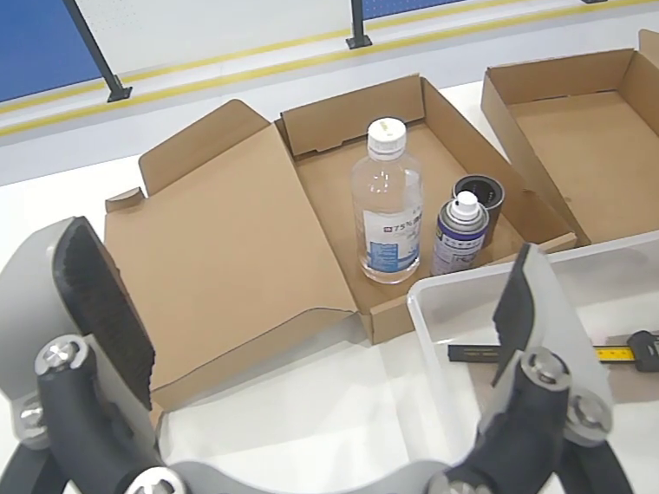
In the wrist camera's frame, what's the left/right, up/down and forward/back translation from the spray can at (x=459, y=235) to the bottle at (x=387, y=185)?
left: 68 millimetres / up: 43 millimetres / back: 16 millimetres

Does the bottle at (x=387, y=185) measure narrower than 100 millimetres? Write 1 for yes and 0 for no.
1

